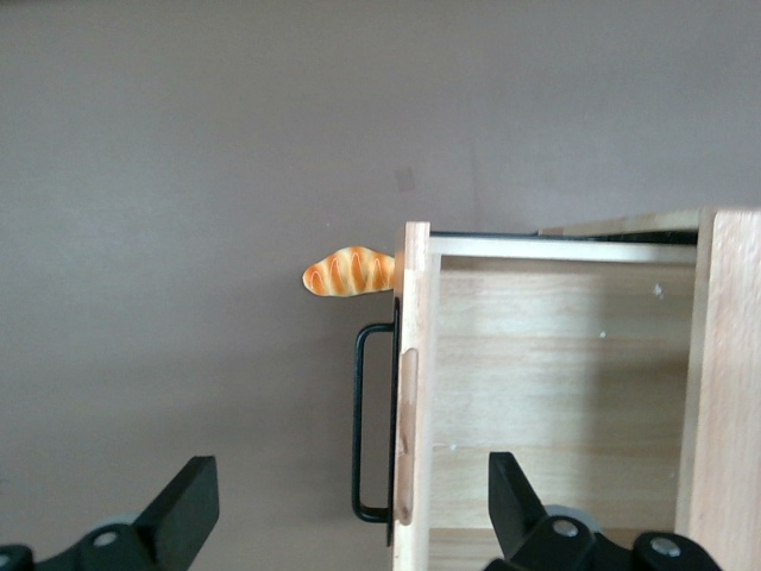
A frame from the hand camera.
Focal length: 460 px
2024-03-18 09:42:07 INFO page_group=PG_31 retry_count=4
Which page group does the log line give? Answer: PG_31
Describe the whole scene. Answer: An open, empty-looking drawer made of light wood with a black handle sits on the right, over a plain grey surface. A striped orange and cream object shaped like a bread roll lies next to the drawer's front. Two black gripper fingers reach in from the bottom edge of the photo.
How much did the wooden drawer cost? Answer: The photo doesn't show what the drawer cost, so I can't tell.
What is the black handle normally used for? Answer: It is normally gripped to pull something open or push it shut.
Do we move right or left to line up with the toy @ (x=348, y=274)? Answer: left
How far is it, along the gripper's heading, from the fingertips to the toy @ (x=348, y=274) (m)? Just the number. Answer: 0.432
